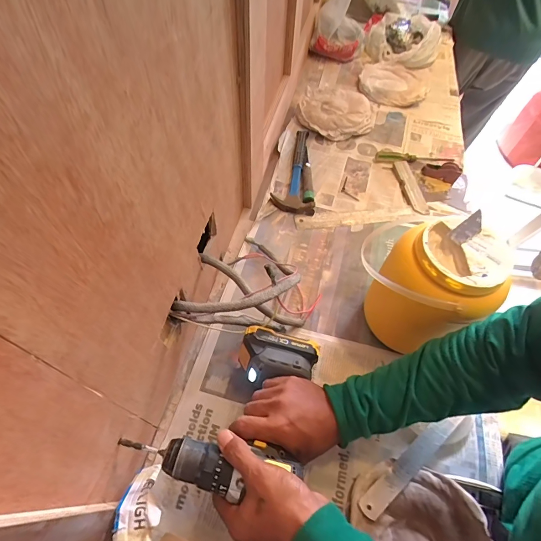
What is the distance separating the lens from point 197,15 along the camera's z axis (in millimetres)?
336

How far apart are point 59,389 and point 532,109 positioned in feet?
6.602

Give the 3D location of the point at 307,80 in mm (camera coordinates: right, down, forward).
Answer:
(110, -570, 1006)

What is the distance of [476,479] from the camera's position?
469 mm

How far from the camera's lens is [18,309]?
0.201 meters

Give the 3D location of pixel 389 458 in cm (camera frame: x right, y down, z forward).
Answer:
(17.3, 27.3, 48.6)

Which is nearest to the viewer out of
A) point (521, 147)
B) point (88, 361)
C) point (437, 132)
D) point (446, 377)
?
point (88, 361)

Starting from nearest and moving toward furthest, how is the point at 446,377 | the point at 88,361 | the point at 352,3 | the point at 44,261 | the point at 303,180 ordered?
the point at 44,261, the point at 88,361, the point at 446,377, the point at 303,180, the point at 352,3

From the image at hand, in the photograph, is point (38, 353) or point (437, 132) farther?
point (437, 132)

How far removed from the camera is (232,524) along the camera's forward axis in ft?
1.152

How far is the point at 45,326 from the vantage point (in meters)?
0.227

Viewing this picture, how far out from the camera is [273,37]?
754mm

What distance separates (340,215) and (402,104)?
1.434ft

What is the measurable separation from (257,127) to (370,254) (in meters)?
0.343

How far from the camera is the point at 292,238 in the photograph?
70.9 cm

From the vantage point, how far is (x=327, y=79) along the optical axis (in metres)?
1.020

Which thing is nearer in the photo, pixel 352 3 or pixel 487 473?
pixel 487 473

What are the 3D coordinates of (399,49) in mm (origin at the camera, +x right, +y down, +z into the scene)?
(372, -635, 963)

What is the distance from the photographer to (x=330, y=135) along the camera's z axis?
0.855 m

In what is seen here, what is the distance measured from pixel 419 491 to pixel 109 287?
464mm

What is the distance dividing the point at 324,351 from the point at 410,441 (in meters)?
0.180

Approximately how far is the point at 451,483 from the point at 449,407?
14.2cm
